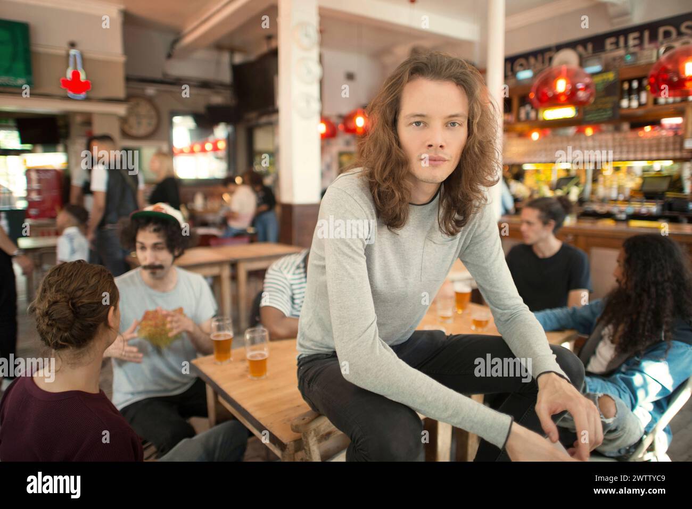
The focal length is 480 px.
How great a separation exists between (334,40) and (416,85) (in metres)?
7.43

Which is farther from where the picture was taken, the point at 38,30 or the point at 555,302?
the point at 38,30

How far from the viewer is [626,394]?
1.49 m

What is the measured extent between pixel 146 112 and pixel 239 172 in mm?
1907

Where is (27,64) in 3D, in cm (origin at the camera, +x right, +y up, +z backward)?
(-344, 205, -515)

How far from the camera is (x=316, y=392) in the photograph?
3.59ft

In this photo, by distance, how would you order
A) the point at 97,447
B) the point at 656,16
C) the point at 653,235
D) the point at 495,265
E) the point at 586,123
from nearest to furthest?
1. the point at 97,447
2. the point at 495,265
3. the point at 653,235
4. the point at 656,16
5. the point at 586,123

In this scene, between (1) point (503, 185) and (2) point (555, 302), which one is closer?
(2) point (555, 302)

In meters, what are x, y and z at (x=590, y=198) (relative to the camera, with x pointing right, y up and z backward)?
(3.19, 0.73, -6.23)

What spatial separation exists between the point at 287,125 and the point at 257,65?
3516mm

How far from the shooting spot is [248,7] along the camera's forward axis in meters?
5.46

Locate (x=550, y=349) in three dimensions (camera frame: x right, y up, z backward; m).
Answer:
(0.50, -0.23, -1.16)

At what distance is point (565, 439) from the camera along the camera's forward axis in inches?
48.3

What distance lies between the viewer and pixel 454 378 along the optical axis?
1272mm

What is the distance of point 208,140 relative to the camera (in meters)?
8.59

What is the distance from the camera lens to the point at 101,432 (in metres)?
1.01

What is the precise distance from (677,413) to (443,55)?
1376mm

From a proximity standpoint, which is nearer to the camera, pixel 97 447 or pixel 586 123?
pixel 97 447

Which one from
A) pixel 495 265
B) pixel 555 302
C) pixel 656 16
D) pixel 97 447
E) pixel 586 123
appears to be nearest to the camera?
pixel 97 447

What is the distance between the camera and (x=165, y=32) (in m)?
7.57

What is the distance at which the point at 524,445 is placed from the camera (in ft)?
3.05

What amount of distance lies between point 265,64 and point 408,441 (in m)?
7.19

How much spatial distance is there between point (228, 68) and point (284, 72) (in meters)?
4.69
